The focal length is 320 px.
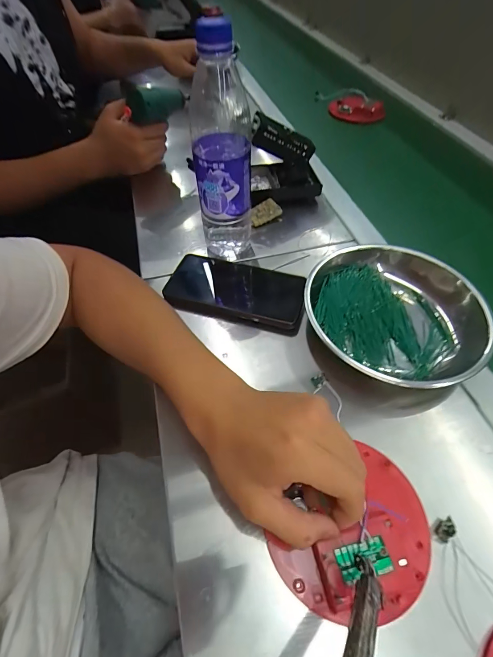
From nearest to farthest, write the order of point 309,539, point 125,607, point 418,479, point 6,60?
point 309,539, point 418,479, point 125,607, point 6,60

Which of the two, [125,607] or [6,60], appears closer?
[125,607]

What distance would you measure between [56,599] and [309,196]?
0.582m

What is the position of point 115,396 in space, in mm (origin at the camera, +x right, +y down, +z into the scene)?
(-422, 220, 1026)

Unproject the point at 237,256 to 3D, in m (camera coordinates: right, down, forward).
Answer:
(-0.012, -0.098, 0.438)

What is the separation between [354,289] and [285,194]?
0.213 meters

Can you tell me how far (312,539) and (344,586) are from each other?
0.164ft

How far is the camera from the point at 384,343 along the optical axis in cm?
34.6

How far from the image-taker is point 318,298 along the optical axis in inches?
14.56

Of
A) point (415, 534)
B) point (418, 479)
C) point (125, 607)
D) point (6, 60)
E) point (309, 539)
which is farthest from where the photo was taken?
point (6, 60)

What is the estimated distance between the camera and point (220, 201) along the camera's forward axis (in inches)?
14.37

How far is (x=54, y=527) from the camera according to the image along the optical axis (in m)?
0.328

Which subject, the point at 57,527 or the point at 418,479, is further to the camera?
the point at 57,527

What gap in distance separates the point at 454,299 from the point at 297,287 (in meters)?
0.163

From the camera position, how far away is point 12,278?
25.6cm

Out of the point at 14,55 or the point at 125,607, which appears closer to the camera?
the point at 125,607

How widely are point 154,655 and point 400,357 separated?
382mm

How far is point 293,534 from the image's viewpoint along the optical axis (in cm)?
19.9

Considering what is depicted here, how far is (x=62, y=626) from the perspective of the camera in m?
0.286

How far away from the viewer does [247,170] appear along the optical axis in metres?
0.355

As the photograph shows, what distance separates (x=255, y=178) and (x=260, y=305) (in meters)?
0.245

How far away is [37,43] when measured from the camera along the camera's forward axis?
1.946 feet

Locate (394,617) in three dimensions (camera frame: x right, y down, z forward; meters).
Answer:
(0.099, 0.194, 0.214)
